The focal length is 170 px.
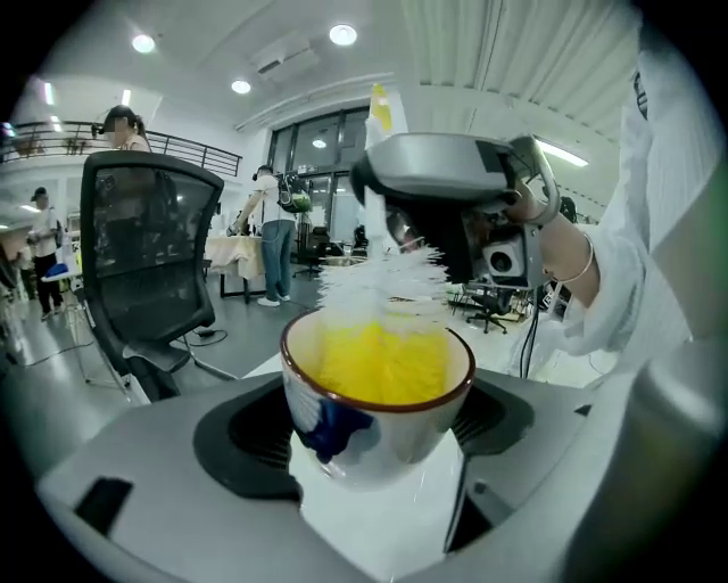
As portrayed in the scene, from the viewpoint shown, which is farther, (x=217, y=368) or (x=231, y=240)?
(x=231, y=240)

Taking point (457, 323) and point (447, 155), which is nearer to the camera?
point (447, 155)

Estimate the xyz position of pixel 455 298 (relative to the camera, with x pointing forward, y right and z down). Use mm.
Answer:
(3054, 1698, 198)

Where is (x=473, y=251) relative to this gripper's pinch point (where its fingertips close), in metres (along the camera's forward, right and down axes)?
(0.023, 0.085, -0.086)

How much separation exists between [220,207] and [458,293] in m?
7.475

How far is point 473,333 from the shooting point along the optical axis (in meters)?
2.224

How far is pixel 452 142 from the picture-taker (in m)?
0.061

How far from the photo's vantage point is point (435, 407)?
0.204 ft

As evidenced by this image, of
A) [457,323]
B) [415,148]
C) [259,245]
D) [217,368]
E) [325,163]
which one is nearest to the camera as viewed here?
[415,148]

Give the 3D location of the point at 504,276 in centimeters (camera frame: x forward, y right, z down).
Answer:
(11.6, 11.0, -1.0)

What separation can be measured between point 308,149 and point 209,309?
17.301 feet

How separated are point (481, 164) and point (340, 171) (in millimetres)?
4728

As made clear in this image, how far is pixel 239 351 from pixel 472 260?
1.356 m

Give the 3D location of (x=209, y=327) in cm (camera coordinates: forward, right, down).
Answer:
(115.4, -133.6, 33.3)

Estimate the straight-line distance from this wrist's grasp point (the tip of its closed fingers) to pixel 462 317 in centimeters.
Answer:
315.9

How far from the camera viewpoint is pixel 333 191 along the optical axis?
3.975 meters

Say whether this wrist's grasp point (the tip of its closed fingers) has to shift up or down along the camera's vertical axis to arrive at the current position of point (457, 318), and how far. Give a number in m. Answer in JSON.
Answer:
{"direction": "down", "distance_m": 0.450}

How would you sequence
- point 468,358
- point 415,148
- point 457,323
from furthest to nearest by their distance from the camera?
point 457,323 > point 468,358 > point 415,148

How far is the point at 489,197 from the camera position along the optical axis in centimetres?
9.0

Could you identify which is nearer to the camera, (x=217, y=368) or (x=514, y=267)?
(x=514, y=267)

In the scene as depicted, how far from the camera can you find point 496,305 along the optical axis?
220.5cm

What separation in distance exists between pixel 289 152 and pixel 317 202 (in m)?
2.053

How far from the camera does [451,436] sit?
0.221 metres

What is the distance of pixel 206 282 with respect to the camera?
221.3 cm

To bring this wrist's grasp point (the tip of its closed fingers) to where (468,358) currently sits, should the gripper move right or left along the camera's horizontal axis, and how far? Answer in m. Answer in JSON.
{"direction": "right", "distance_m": 0.052}

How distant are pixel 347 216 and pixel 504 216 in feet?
14.052

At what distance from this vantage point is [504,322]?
262.0 centimetres
